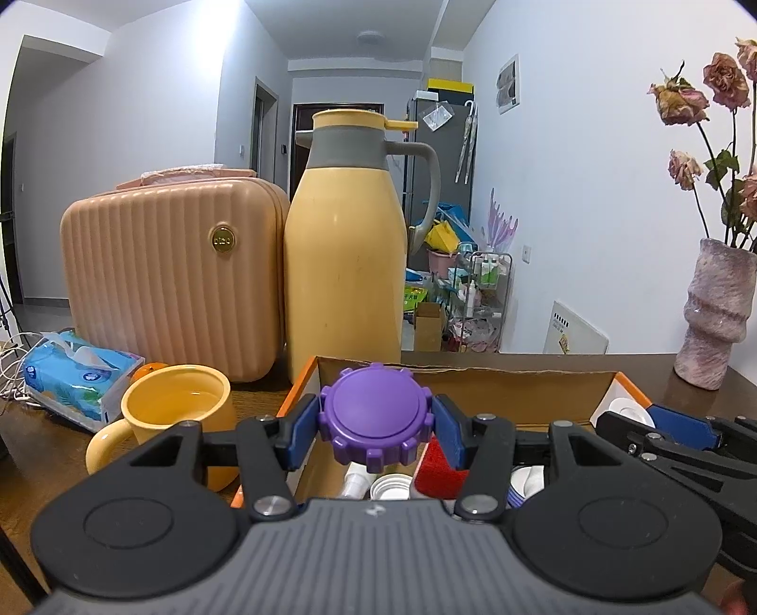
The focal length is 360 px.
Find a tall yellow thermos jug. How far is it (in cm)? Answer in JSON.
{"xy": [347, 255], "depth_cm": 34.3}
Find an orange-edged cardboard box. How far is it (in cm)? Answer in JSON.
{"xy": [473, 378], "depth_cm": 33.1}
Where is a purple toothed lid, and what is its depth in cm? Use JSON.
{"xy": [375, 417], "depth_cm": 13.2}
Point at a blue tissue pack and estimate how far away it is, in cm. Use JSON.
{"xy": [80, 373], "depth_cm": 26.2}
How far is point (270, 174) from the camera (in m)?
3.621
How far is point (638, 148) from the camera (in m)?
0.777
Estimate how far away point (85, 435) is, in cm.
26.3
